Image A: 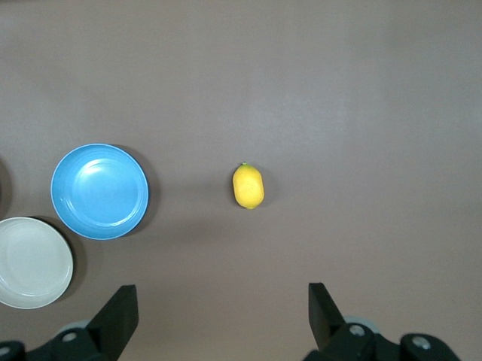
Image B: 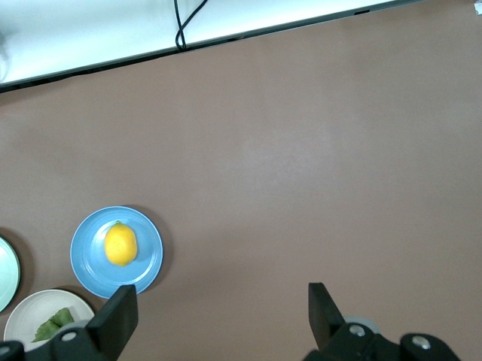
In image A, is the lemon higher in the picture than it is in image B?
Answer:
Yes.
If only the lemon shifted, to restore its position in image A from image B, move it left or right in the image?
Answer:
Right.
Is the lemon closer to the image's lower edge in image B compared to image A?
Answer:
Yes.
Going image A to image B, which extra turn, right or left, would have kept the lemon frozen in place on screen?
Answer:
Left.
